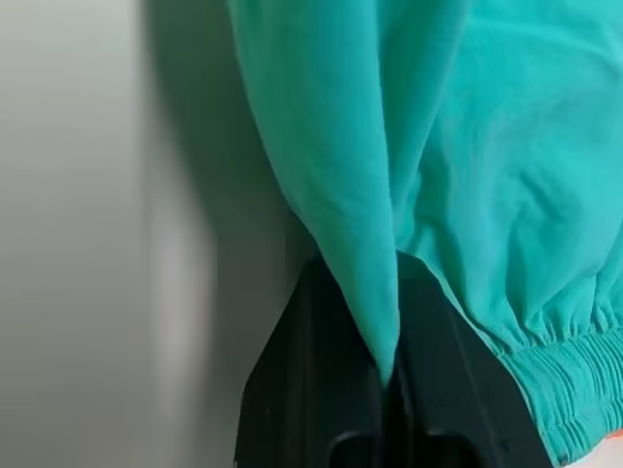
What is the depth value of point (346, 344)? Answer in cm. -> The depth is 6.4 cm.
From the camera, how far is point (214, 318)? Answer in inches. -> Point (214, 318) sits about 3.3 in away.
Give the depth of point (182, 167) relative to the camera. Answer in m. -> The camera is 0.077 m from point (182, 167).
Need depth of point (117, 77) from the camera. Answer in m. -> About 0.069 m from the camera.
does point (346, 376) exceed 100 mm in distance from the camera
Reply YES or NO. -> NO
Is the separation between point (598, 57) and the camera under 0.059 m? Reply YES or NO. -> NO
